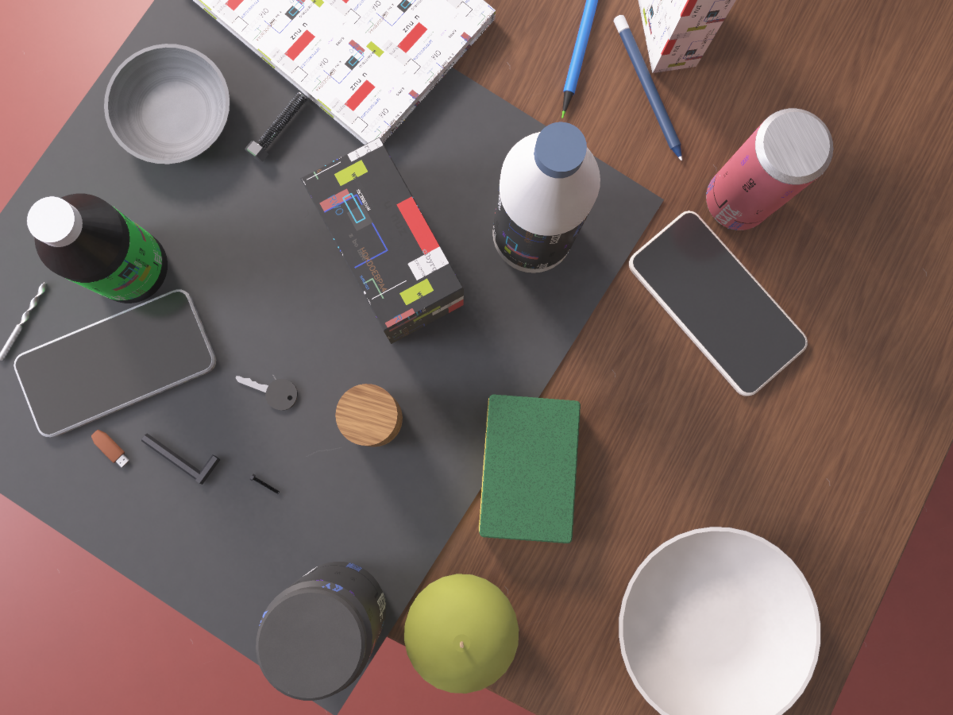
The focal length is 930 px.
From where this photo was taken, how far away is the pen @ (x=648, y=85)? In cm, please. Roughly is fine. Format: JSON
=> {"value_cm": 76}
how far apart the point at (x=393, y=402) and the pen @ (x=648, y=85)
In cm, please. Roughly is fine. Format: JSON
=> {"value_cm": 33}
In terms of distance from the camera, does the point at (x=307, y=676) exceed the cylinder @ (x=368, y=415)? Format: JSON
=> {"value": false}
